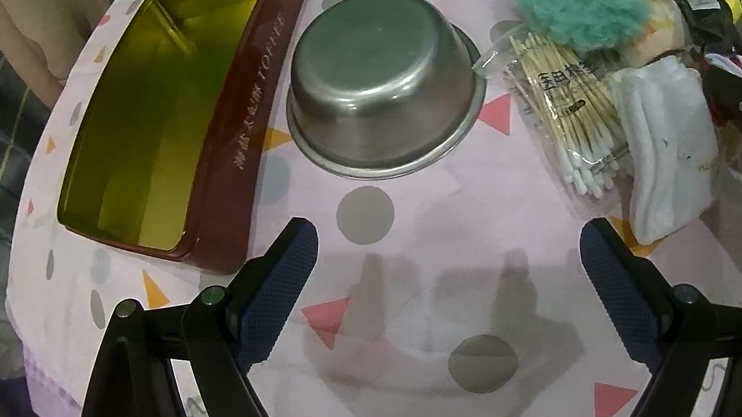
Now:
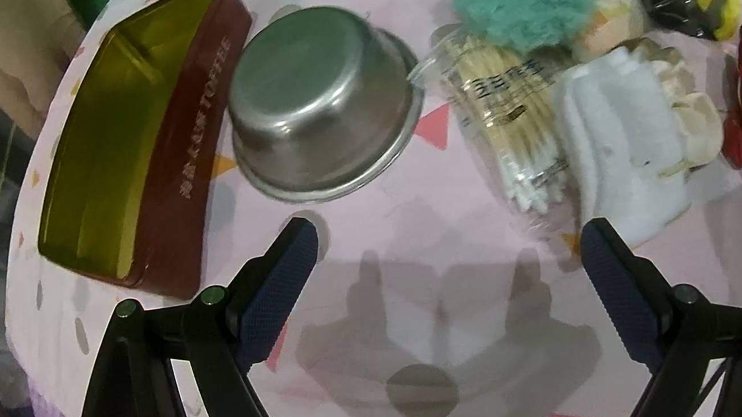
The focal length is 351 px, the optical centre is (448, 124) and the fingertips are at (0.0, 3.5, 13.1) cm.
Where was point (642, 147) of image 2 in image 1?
[688, 143]
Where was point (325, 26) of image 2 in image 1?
[398, 9]
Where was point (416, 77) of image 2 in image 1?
[481, 67]
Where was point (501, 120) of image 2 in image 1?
[563, 112]
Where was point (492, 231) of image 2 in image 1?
[551, 212]
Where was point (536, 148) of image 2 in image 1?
[594, 139]
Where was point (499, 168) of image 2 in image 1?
[559, 155]
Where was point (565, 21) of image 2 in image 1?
[623, 28]
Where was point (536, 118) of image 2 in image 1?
[593, 113]
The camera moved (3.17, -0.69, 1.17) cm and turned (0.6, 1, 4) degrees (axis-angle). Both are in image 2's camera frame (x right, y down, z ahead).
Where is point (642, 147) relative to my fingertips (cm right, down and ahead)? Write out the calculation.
In image 1: (688, 143)
Lens distortion: too large to triangulate
Depth by eye ≈ 13.4 cm
Right of the camera ≈ 8.3 cm
Down from the camera ≈ 1.0 cm
From the fingertips = (right, down, depth) − fingertips = (8.3, 1.0, 13.4) − (0.0, 3.5, 13.1) = (8.3, -2.5, 0.3) cm
Between the fingers? no
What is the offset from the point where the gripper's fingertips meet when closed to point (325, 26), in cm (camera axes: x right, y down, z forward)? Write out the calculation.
In image 1: (398, 9)
Lens distortion: too large to triangulate
Depth by eye ≈ 18.0 cm
Right of the camera ≈ -6.8 cm
Down from the camera ≈ -5.4 cm
From the fingertips = (right, down, depth) − fingertips = (-6.8, -5.4, 18.0) − (0.0, 3.5, 13.1) = (-6.8, -8.9, 4.9) cm
Between the fingers? no
